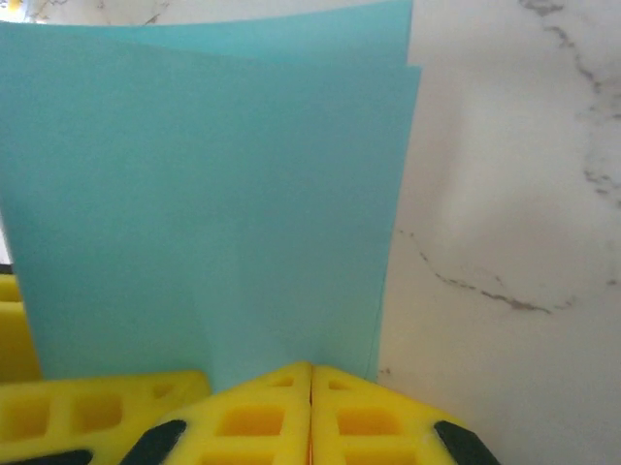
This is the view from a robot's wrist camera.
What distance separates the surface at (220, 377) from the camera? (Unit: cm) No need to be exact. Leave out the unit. 10
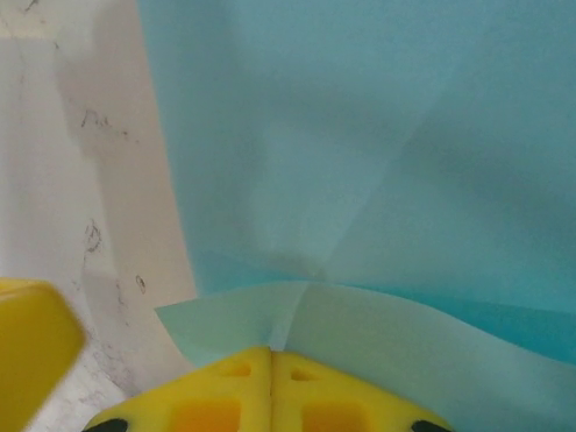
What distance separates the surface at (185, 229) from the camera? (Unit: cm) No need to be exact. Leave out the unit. 10
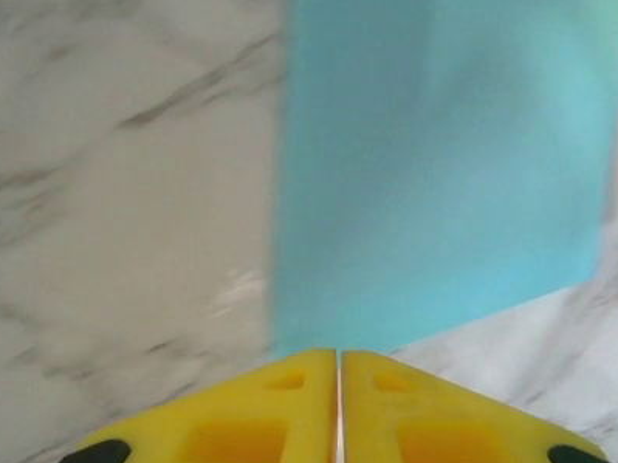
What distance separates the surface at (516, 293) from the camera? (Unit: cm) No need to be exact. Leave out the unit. 15
